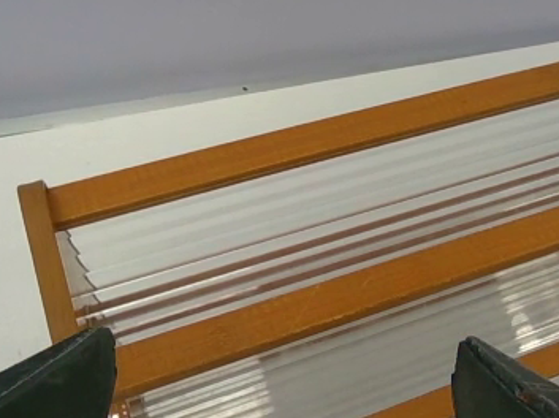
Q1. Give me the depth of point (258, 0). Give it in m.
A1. 0.643 m.

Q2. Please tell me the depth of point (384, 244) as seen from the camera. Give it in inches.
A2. 11.8 in.

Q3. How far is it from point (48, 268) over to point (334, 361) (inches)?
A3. 13.7 in.

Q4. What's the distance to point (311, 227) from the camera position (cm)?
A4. 31.0 cm.

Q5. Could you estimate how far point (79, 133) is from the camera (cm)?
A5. 66.7 cm.

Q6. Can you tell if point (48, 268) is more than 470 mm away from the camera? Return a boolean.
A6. False

